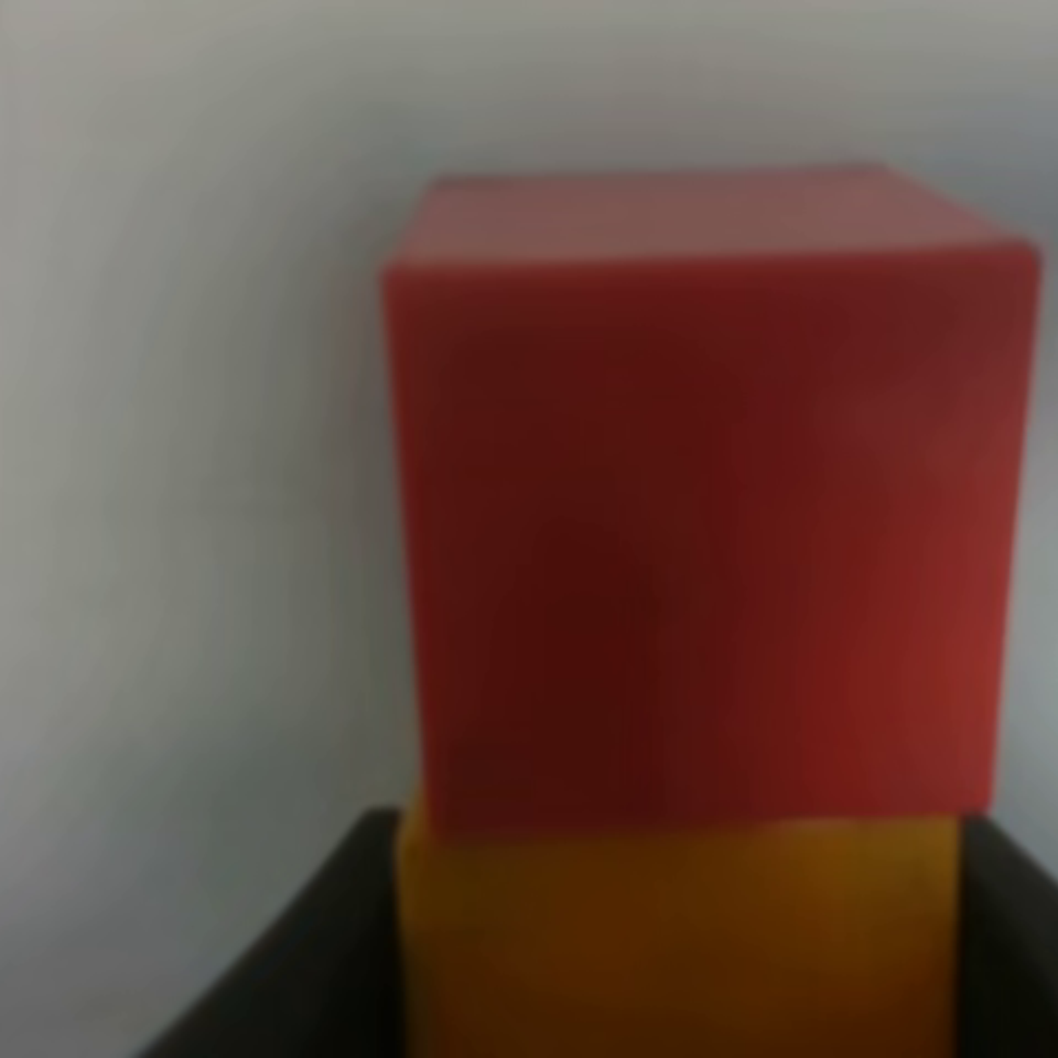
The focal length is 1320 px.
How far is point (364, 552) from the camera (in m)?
0.124
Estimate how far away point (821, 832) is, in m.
0.101
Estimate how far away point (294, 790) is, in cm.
13.4
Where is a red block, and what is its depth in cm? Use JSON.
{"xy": [706, 499], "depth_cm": 8.9}
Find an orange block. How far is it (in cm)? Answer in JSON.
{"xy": [671, 904], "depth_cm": 10.1}
